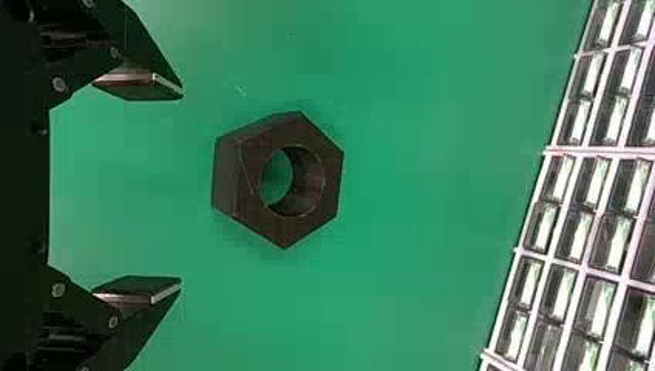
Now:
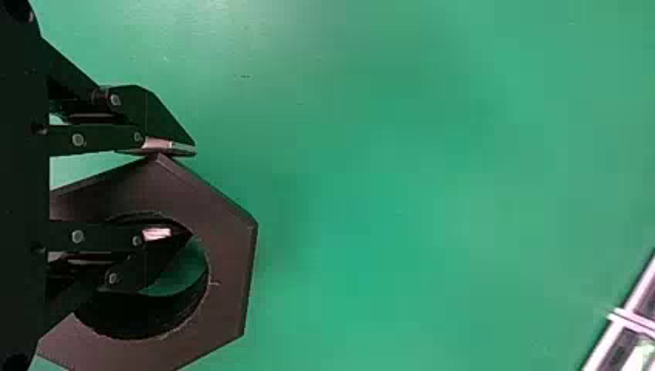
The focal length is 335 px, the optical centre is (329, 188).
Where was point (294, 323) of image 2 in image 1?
[359, 198]
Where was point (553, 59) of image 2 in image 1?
out of view
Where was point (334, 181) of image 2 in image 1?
[360, 95]
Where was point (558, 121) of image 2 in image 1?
[484, 19]
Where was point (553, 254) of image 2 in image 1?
[500, 116]
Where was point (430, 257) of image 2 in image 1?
[427, 135]
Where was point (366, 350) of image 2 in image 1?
[404, 207]
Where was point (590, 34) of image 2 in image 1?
out of view
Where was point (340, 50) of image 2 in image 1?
[342, 0]
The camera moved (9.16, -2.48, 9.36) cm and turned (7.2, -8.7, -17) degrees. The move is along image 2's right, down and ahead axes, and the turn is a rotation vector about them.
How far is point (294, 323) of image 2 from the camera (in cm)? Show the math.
Match in image 1: (359, 198)
Lens distortion: small
Without the rotation = (359, 198) rotated by (-7.2, 8.7, 17) degrees = (401, 257)
Parallax in x = 401 - 294 = 107 px
Pixels from centre = 401 - 329 = 72 px
Depth = (focal length × move right - pixels from centre × move ahead) / parallax = (335 × 9.16 - 72 × 9.36) / 107 = (3068.6 - 673.92) / 107 = 2394.68 / 107 = 22.4 cm
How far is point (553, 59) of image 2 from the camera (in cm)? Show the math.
Match in image 1: out of view, so can't triangulate
Depth ≈ 27.5 cm
